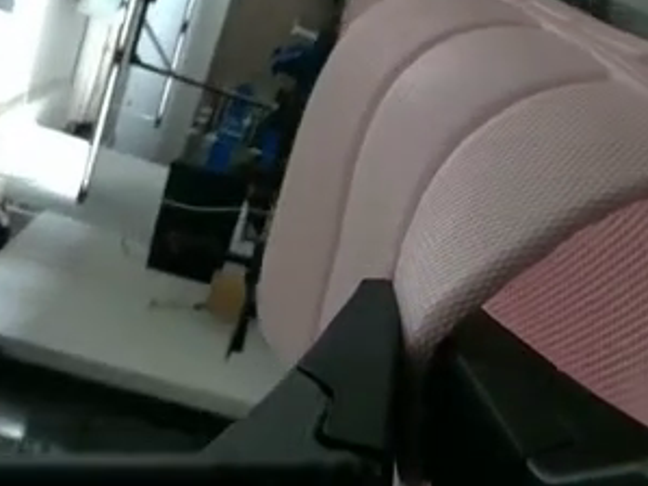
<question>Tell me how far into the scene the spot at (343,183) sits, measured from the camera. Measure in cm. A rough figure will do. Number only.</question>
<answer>13</answer>
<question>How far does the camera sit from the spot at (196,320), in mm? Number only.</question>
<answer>4950</answer>
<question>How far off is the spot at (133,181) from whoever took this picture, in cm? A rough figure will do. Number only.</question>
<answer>497</answer>
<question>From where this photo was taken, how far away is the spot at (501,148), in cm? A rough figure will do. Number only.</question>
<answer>10</answer>
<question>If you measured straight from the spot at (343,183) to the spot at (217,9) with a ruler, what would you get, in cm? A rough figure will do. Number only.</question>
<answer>449</answer>
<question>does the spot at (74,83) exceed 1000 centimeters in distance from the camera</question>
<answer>no</answer>
